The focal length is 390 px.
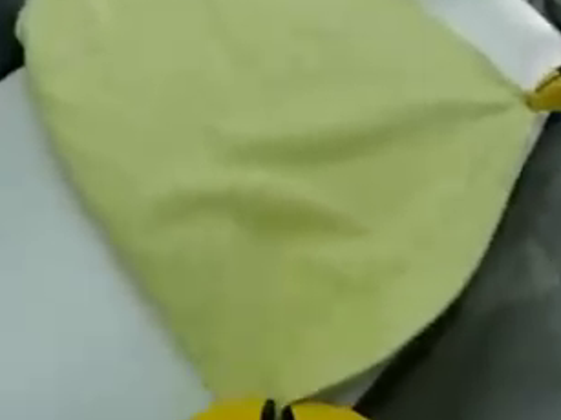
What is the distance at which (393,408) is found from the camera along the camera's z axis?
14.6 centimetres

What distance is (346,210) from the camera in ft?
0.562

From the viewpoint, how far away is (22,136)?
0.483ft

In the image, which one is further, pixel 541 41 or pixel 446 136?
pixel 541 41

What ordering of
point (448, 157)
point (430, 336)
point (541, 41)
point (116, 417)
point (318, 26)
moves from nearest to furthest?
point (116, 417) < point (430, 336) < point (448, 157) < point (318, 26) < point (541, 41)

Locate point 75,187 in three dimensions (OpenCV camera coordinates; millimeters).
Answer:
(-83, -10, 143)

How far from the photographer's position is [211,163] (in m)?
0.161

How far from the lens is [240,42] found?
0.214 m

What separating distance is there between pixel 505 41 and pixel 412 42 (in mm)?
214

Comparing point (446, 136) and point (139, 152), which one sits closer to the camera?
point (139, 152)

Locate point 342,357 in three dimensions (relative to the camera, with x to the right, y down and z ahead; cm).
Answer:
(2.3, 5.3, 13.2)

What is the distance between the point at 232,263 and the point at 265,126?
7.1 centimetres

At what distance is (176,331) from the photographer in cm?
12.7

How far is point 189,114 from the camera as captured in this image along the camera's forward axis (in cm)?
17.3

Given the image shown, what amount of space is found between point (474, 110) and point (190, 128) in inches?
8.16

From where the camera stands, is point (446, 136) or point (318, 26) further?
point (318, 26)

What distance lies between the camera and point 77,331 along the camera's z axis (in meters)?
0.116

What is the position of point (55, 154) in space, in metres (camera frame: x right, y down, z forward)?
(-0.098, -0.026, 0.148)

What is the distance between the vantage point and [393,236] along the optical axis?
0.561 ft

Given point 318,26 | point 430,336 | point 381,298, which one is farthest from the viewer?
point 318,26

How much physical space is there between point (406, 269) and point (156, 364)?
10.9cm

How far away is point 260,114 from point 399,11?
0.713 feet

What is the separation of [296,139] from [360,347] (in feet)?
0.326
